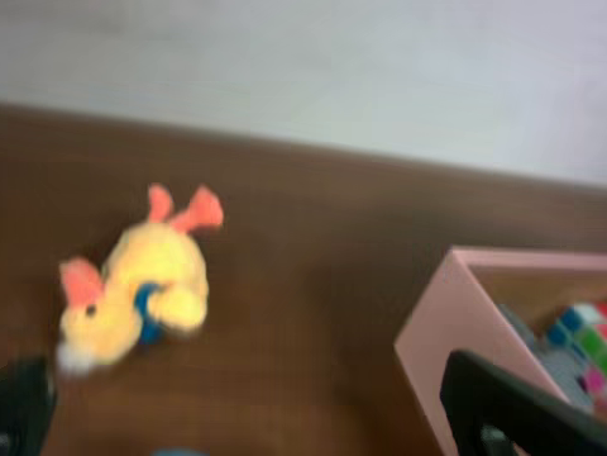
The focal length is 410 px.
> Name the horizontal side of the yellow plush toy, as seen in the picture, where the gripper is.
right
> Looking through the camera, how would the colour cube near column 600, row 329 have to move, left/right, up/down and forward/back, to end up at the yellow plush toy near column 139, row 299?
left 12.9 inches, up 1.1 inches and back 1.1 inches
